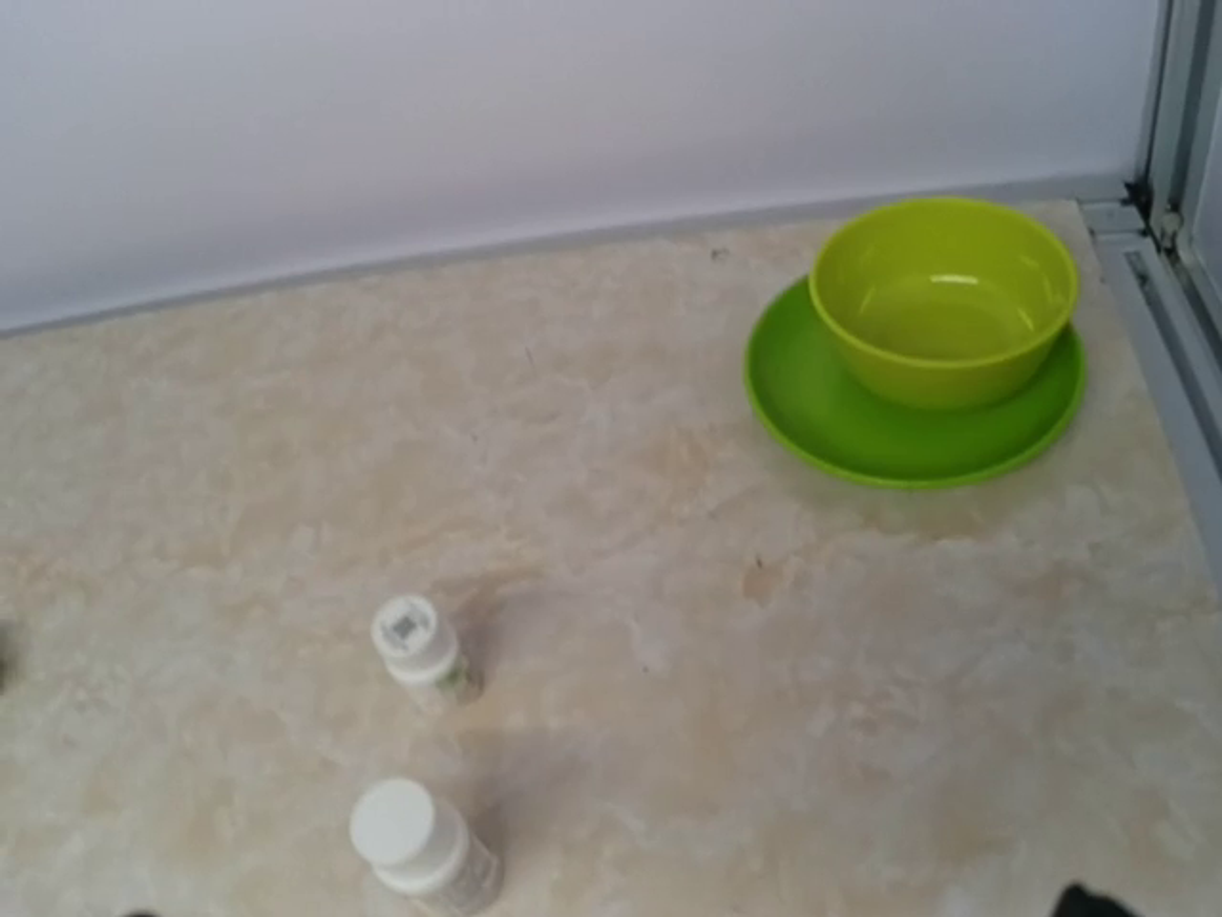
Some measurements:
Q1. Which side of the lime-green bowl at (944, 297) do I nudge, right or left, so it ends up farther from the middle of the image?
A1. left

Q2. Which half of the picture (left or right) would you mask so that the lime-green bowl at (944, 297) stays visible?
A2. left

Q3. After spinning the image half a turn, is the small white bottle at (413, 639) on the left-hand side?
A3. no

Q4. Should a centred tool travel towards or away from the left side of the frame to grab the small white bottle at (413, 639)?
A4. towards

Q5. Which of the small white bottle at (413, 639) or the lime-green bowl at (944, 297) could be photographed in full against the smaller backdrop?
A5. the small white bottle

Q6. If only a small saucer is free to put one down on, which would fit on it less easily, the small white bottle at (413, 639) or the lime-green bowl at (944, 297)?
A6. the lime-green bowl

